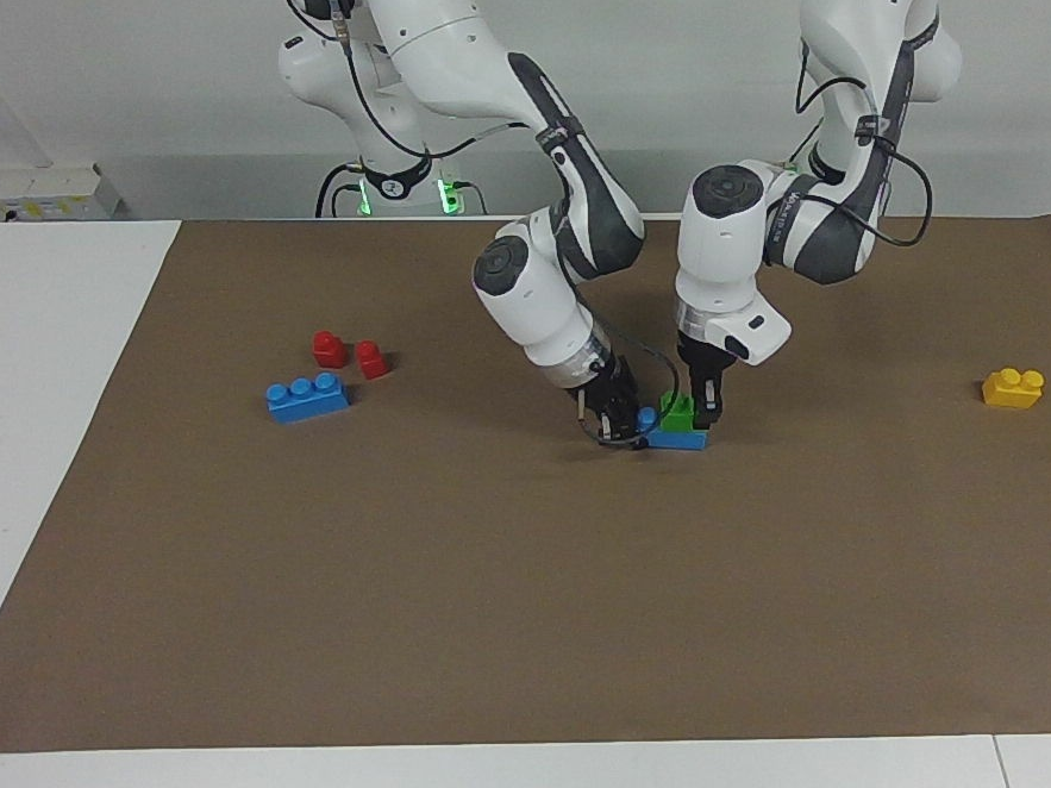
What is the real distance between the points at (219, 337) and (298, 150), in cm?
95.0
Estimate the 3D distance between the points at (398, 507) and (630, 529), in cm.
29.8
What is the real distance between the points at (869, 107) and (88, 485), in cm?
104.9
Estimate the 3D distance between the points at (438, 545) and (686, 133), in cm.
132.7
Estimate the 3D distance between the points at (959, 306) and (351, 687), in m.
0.993
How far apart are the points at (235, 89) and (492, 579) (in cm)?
143.3
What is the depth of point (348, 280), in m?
1.154
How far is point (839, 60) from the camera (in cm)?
76.5
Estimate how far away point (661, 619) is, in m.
0.859
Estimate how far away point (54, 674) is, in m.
0.809
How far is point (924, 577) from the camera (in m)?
0.892
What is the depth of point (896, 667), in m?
0.832
